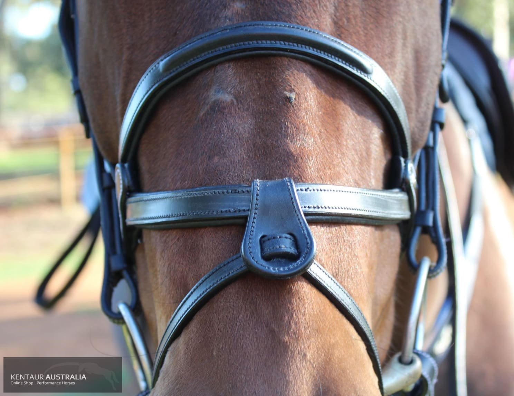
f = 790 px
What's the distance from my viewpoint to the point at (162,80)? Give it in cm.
roughly 46.7 cm
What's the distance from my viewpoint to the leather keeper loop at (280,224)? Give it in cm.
roughly 42.7 cm
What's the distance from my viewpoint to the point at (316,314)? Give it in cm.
roughly 42.4 cm
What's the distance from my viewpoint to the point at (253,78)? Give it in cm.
roughly 45.4 cm
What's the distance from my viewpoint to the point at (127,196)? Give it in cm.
roughly 50.0 cm
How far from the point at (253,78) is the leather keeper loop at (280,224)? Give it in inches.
roughly 3.5 in
